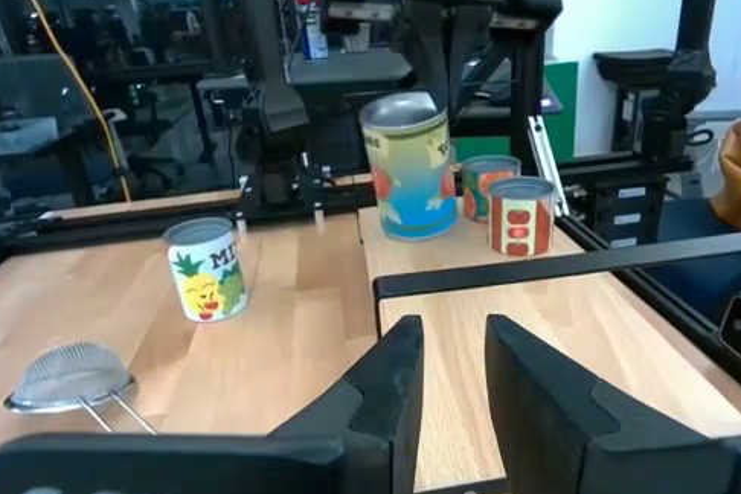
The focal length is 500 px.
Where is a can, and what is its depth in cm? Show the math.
Pixel: (203, 250)
Edge pixels: (195, 220), (217, 320)
Span in the image = √((217 - 195)² + (320 - 220)²) = 102 px
Actual span ≈ 10.0 cm
Depth = focal length × actual span / span in the image = 500 × 10.0 / 102 = 49.0 cm
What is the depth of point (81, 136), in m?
2.01
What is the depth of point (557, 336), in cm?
35.3
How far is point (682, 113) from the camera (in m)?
0.73
